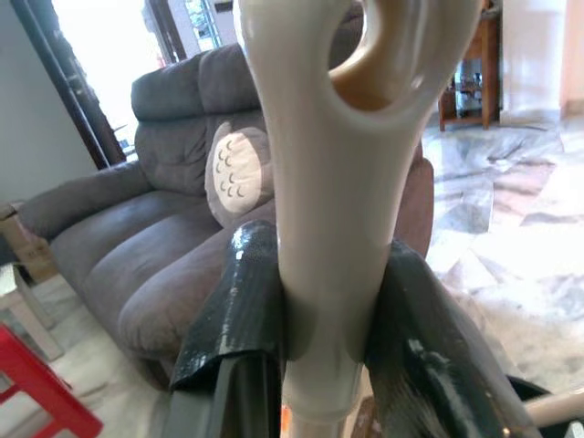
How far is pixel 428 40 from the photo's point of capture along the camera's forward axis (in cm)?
7.1

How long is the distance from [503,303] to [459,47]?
1.222 metres

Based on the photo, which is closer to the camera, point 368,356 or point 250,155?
point 368,356

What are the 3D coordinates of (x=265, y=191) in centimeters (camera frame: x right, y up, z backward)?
(-7.2, 6.8, -94.5)

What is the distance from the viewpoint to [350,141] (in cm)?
7.5

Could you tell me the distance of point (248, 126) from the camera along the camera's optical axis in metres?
1.115

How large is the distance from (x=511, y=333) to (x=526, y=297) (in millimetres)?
160

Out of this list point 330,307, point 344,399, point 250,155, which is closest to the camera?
point 330,307

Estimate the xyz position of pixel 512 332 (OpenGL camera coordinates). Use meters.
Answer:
(0.595, -0.313, -1.007)

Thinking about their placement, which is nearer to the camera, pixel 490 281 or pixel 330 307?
pixel 330 307

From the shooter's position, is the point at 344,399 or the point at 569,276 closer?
the point at 344,399

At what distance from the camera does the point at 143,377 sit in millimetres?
840

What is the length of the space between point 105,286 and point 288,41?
109.5 centimetres

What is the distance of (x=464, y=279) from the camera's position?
1236mm

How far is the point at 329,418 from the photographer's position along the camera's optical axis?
0.096 metres

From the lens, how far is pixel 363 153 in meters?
0.075

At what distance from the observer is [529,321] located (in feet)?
3.362

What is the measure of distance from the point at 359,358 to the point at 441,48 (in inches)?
2.68

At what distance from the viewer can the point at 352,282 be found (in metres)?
0.067

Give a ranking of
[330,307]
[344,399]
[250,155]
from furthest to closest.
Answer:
[250,155], [344,399], [330,307]

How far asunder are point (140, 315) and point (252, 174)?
44.7cm

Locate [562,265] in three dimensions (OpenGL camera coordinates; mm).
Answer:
(851, -153, -1172)

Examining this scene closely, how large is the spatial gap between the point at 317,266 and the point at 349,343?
0.079 ft
